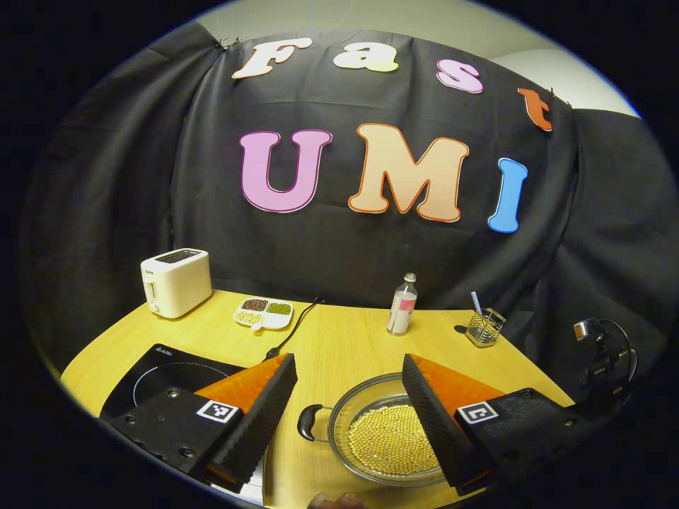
Find the pot. Give the pixel, then the depth in m.

351,403, 0.246 meters

Where in the image do you see a cream toaster, and how far from the camera (in m)?

175,281, 0.465 meters

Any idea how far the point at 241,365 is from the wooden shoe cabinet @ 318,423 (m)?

I can't find the wooden shoe cabinet in this picture.

Give a pixel on the bottle, and its distance along the optical axis in m.

402,305, 0.536 meters

